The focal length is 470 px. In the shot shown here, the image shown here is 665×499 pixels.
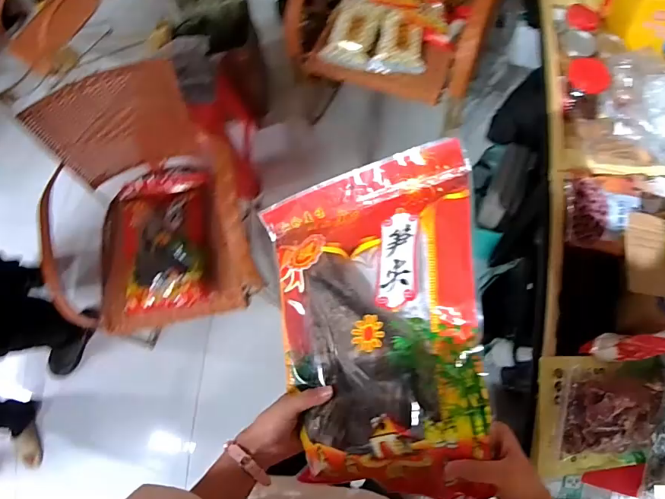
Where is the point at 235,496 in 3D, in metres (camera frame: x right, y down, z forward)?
(-0.110, 0.265, 0.448)

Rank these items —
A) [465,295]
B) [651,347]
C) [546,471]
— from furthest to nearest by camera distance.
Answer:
1. [546,471]
2. [651,347]
3. [465,295]

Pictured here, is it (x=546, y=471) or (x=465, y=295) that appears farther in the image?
(x=546, y=471)

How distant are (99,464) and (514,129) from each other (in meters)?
2.00

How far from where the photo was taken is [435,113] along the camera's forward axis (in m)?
1.74

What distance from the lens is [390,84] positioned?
1401mm

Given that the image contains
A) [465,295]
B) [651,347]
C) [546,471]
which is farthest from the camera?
[546,471]

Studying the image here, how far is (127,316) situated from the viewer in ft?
3.67

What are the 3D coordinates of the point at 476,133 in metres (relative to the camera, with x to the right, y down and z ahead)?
(0.521, -0.434, 1.624)

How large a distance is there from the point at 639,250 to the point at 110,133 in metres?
1.13

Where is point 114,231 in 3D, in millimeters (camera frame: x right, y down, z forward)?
(-596, -58, 1177)

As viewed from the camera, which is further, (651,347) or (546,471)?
(546,471)

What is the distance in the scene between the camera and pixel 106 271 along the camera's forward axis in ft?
3.83

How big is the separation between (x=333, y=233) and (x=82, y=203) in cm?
144.8

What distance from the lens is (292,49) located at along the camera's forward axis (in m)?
1.34

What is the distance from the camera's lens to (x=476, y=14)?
1.10 meters

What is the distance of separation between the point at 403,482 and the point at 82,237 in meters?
1.61

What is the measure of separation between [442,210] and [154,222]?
0.88m

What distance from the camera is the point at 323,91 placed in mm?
1749

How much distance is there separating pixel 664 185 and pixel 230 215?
3.149ft

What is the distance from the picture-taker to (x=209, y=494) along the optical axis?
1.452 ft

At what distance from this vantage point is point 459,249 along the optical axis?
43.5 cm
